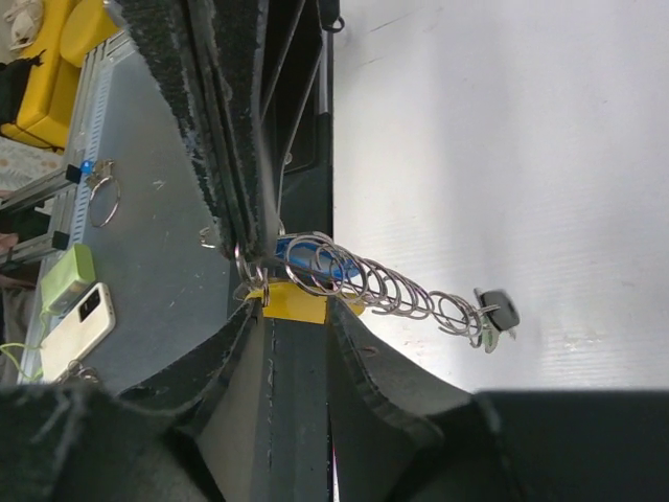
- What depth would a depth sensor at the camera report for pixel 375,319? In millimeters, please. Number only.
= 400
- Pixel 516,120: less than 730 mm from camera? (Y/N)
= Y
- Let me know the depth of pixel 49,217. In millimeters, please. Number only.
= 806
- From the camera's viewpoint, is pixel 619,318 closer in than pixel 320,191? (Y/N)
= Y
